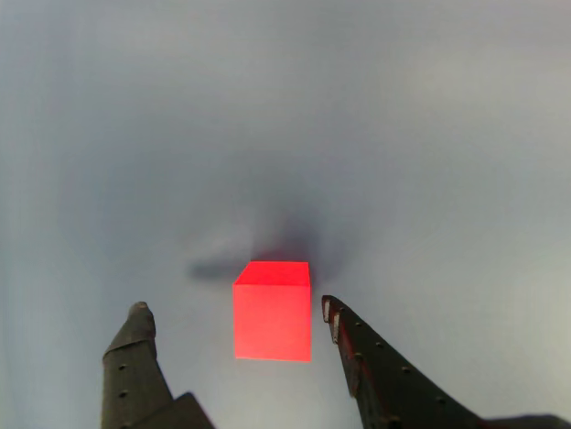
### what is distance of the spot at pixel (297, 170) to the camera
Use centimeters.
Along the camera's viewing axis, the spot at pixel (297, 170) is 14 centimeters out.

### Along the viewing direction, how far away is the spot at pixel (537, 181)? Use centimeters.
The depth of the spot at pixel (537, 181) is 14 centimeters.

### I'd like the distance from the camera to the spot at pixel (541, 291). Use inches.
Measured from the camera, the spot at pixel (541, 291) is 6 inches away.

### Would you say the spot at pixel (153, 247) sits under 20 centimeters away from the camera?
yes

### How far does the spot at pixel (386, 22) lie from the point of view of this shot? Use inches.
The spot at pixel (386, 22) appears at a camera distance of 5 inches.

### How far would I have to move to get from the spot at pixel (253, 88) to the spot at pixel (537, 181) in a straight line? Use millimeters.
As the crow flies, the spot at pixel (253, 88) to the spot at pixel (537, 181) is 181 millimeters.

